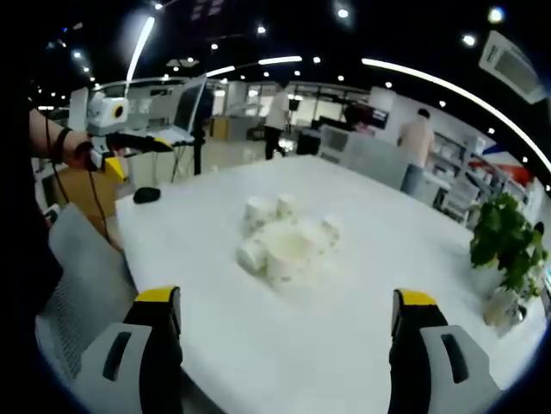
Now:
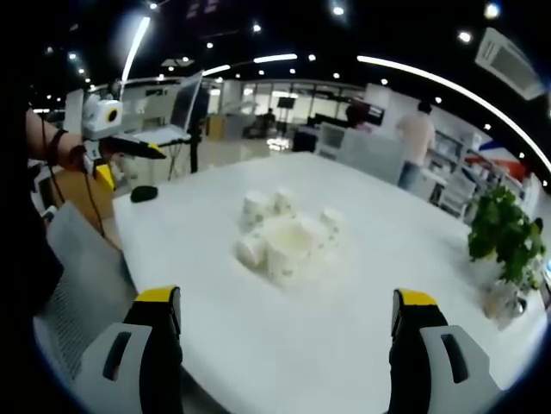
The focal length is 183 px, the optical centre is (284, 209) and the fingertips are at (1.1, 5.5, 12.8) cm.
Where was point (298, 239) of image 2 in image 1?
[298, 246]
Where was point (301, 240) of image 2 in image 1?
[302, 246]
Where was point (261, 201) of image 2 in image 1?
[262, 206]
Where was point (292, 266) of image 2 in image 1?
[292, 272]
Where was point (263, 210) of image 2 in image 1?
[265, 216]
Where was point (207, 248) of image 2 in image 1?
[208, 252]
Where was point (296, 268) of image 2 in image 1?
[296, 274]
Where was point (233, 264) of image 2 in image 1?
[234, 268]
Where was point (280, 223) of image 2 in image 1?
[281, 229]
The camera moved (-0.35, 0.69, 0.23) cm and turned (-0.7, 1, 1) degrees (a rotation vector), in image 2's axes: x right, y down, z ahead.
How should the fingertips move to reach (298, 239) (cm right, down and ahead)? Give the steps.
In image 1: (298, 246)
Lens distortion: small
Corrected for the turn = (298, 246) rotated by (0.7, -1, -1) degrees = (295, 243)
Shift in y = 243 - 239 = 4 px, too small to triangulate
Estimated depth ~ 27.6 cm
Right of the camera = (x - centre x) * depth / focal length = (298 - 284) * 27.6 / 183 = 2.1 cm
Down from the camera = (y - centre y) * depth / focal length = (239 - 209) * 27.6 / 183 = 4.5 cm
Offset = (right, down, depth) - fingertips = (2.1, 4.5, 27.6) - (1.1, 5.5, 12.8) = (1.0, -1.0, 14.8) cm
Between the fingers? no
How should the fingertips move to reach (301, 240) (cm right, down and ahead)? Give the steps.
In image 1: (302, 246)
Lens distortion: small
Corrected for the turn = (302, 246) rotated by (0.7, -1, -1) degrees = (299, 243)
Shift in y = 243 - 240 = 3 px, too small to triangulate
Estimated depth ~ 27.7 cm
Right of the camera = (x - centre x) * depth / focal length = (301 - 284) * 27.7 / 183 = 2.6 cm
Down from the camera = (y - centre y) * depth / focal length = (240 - 209) * 27.7 / 183 = 4.7 cm
Offset = (right, down, depth) - fingertips = (2.6, 4.7, 27.7) - (1.1, 5.5, 12.8) = (1.5, -0.8, 14.9) cm
Between the fingers? no
